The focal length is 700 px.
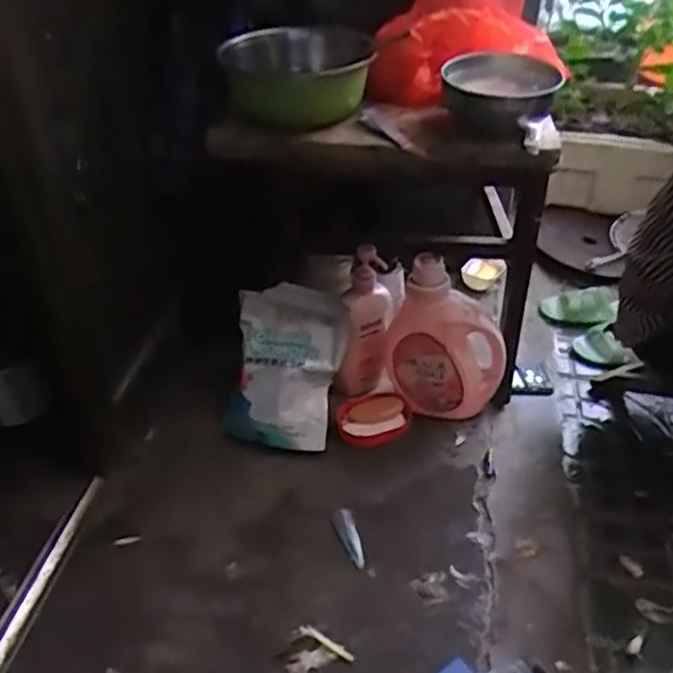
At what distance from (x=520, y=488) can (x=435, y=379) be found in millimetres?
199

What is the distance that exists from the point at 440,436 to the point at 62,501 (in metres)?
0.560

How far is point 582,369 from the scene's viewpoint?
4.242 feet

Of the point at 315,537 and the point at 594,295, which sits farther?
the point at 594,295

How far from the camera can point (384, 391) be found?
3.842ft

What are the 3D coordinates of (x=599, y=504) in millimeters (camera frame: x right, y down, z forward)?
(392, 250, 1045)

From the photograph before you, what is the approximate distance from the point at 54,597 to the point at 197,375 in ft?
1.231

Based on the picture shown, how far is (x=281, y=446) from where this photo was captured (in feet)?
3.446

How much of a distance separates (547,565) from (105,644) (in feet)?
1.851

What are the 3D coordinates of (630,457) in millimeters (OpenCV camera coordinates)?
(481, 199, 1149)

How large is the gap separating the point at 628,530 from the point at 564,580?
6.11 inches

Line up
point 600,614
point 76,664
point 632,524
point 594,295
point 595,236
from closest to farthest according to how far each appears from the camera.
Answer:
point 76,664
point 600,614
point 632,524
point 594,295
point 595,236

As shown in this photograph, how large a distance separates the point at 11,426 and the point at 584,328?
1.044 m

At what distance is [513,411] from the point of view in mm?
1142

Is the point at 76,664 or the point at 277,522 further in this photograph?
the point at 277,522

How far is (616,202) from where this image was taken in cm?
171.9

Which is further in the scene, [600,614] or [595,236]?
[595,236]

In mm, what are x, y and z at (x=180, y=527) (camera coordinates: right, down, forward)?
(-214, 262, 965)

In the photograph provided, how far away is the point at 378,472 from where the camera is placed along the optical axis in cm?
103.7

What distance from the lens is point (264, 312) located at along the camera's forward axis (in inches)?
41.26

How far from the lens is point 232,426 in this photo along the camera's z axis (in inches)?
40.61

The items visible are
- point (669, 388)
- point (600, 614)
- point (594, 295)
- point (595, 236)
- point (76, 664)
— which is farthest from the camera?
point (595, 236)

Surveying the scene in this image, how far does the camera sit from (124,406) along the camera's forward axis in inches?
42.99
